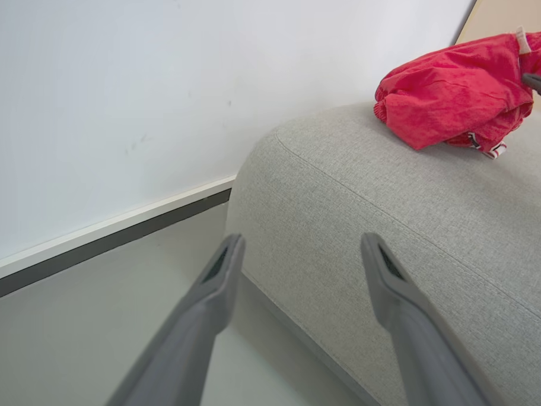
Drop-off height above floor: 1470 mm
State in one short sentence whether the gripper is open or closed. The gripper is open.
Identify the one closer to the camera: the clothing at <448, 88> or the light-grey seat at <448, 230>. The light-grey seat.
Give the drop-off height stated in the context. 1470 mm
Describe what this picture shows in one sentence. Two grey gripper fingers point toward a rounded grey upholstered piece of furniture with crumpled red fabric on top, beside a white wall and a grey floor.
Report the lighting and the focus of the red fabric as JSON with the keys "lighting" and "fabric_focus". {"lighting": "bright and even", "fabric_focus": "fairly sharp"}
Need depth of the spot at pixel <76, 56> from the camera. A rough figure will do. Approx. 39 cm.
For this image, determine the depth of the dark baseboard at <65, 258>. A rough figure will do. Approx. 52 cm.
